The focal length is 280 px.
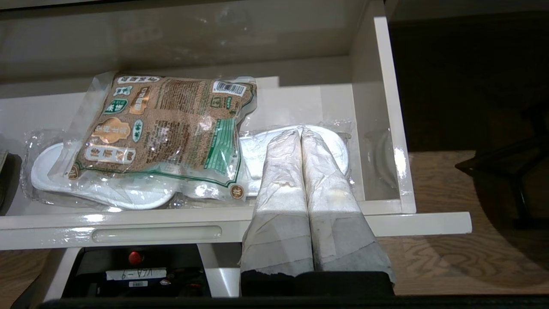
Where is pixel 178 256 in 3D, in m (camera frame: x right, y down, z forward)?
(-0.209, 0.213, 0.592)

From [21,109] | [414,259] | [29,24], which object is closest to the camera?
[29,24]

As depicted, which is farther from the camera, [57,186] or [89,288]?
[89,288]

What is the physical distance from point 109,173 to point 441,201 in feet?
2.903

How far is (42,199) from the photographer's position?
0.472 meters

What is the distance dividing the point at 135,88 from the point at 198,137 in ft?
0.481

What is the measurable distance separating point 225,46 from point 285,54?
0.109 metres

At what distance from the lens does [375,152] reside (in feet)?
1.273

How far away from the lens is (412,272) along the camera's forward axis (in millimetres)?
815

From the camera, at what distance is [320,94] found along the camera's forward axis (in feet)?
1.648

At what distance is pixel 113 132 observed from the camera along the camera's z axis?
445 millimetres

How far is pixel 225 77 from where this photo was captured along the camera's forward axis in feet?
1.724

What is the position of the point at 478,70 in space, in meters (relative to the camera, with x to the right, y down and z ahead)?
(0.683, -0.292, 0.922)

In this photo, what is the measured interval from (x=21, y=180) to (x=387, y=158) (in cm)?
59.5

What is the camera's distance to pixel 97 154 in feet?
1.422

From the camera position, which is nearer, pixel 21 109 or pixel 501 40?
pixel 21 109

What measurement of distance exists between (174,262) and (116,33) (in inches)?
17.77

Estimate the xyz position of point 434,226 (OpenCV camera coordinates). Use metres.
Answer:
(0.174, 0.077, 0.302)

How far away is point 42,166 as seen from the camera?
45.9 cm

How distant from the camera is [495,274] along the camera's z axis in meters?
0.809

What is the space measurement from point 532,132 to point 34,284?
4.723 feet

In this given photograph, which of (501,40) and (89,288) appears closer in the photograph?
(89,288)

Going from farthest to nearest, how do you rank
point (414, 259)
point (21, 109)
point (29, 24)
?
point (414, 259)
point (21, 109)
point (29, 24)
